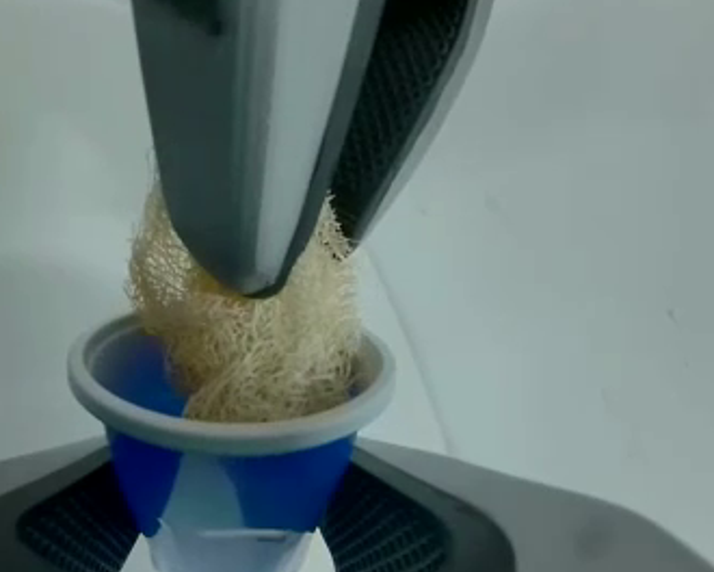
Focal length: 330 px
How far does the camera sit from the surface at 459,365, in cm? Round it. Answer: About 46 centimetres.
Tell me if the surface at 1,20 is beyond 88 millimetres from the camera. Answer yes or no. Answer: Yes.
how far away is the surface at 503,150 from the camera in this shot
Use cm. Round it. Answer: About 43 centimetres.
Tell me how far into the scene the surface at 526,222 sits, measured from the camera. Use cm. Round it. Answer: About 42 centimetres.
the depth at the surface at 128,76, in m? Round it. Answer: About 0.25 metres.
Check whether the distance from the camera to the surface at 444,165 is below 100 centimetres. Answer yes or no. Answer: Yes.
